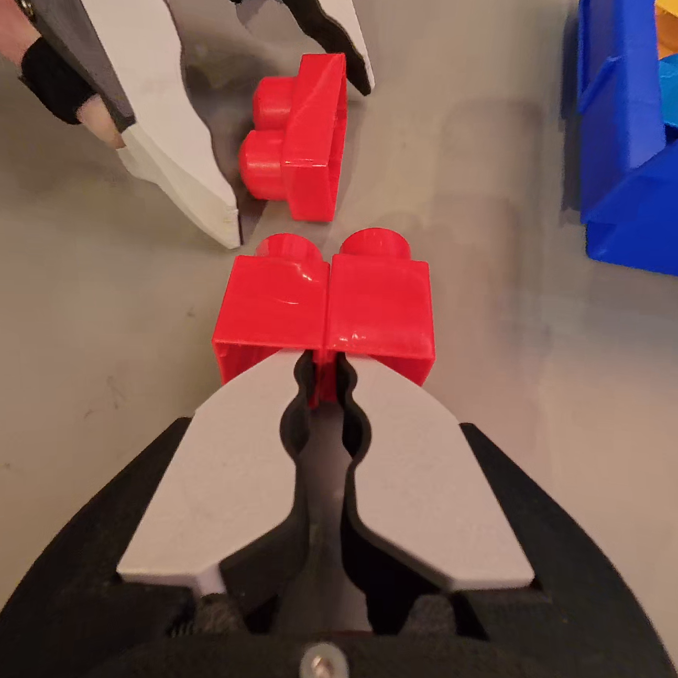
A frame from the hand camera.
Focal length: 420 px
direct distance point [166, 598]–point [273, 201] (cm) = 17.3
Euclidean point [449, 493]–point [14, 548] (cm) = 14.6
farther from lens, point [101, 410] or point [273, 201] = point [273, 201]
point [449, 493] distance from viewpoint (cm) = 7.6
point [14, 548] camera distance (cm) = 13.1
3D distance between point [432, 557] and point [101, 410] (cm) = 13.6
point [166, 598] z-depth (cm) = 5.7
depth order point [7, 485] vs point [432, 557] - farther = point [7, 485]
